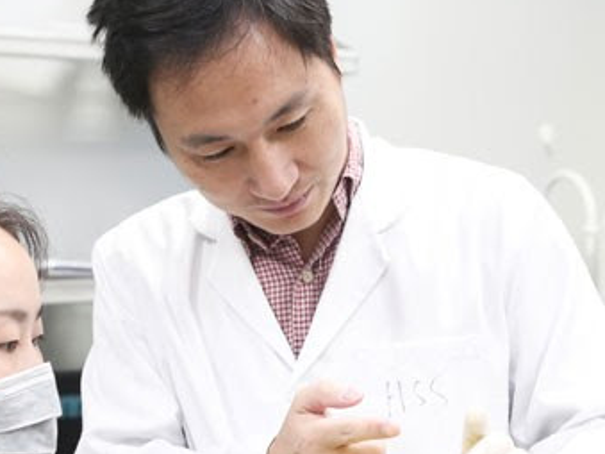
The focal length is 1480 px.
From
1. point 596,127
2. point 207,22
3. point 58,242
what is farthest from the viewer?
point 596,127

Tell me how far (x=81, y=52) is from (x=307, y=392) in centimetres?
134

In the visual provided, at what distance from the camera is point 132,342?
1747 mm

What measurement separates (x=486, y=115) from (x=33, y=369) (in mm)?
2136

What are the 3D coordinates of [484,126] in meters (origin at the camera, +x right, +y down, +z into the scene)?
(0.42, -0.23, 3.49)

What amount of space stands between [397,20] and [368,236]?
1651 mm

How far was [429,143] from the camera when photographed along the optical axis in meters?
3.40

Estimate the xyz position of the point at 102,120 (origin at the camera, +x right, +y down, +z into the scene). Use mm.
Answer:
(-397, -211, 2950)

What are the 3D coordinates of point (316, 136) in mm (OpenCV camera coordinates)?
(15, -94, 1564)

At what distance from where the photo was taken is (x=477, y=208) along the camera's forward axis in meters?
1.77

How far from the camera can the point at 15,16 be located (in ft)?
9.30

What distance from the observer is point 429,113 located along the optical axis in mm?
3400

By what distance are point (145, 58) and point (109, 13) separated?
0.28 feet

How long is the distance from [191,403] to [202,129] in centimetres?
36

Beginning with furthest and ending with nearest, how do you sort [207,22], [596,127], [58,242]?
[596,127], [58,242], [207,22]

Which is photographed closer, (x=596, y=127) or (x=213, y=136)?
(x=213, y=136)

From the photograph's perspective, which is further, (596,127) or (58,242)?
(596,127)

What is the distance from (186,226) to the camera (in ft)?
6.01

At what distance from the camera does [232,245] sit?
1782 mm

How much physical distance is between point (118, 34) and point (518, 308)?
1.81 feet

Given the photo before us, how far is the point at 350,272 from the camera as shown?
5.73 feet

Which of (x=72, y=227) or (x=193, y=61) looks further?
(x=72, y=227)

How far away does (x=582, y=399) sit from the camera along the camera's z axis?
1.62 metres
